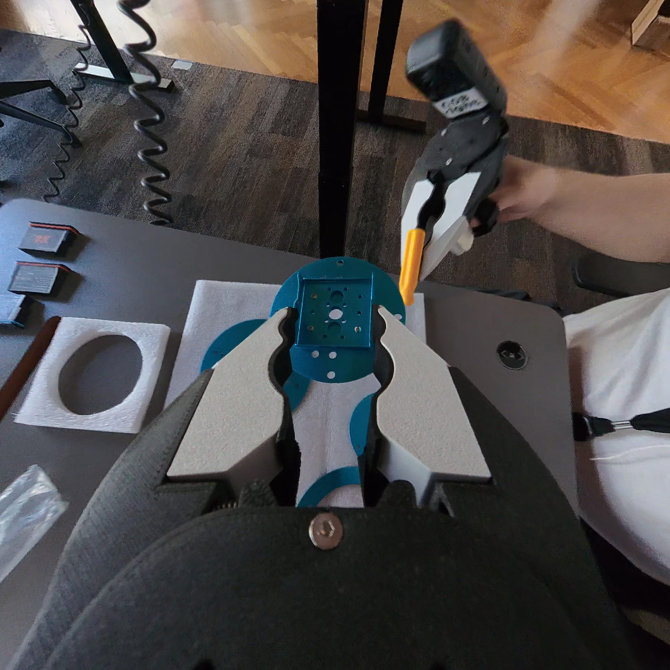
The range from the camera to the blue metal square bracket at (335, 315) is 16.2 cm.
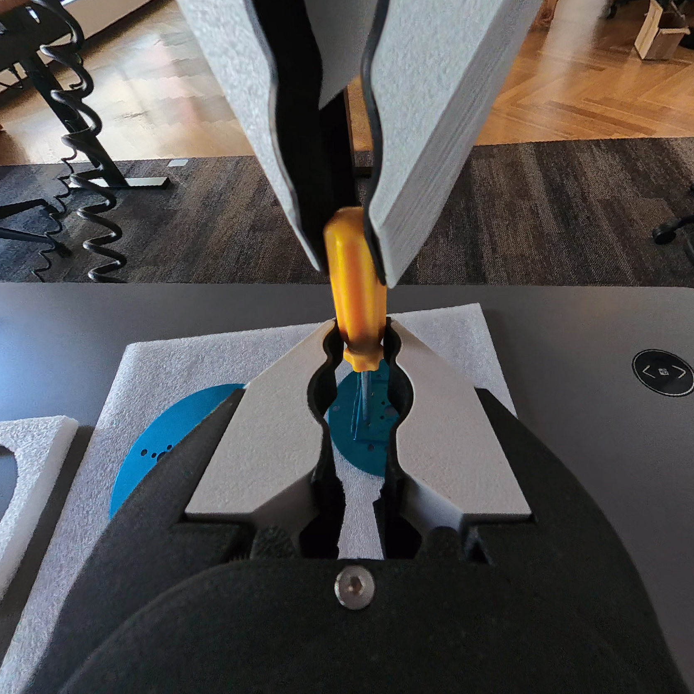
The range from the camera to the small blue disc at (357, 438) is 20.3 cm.
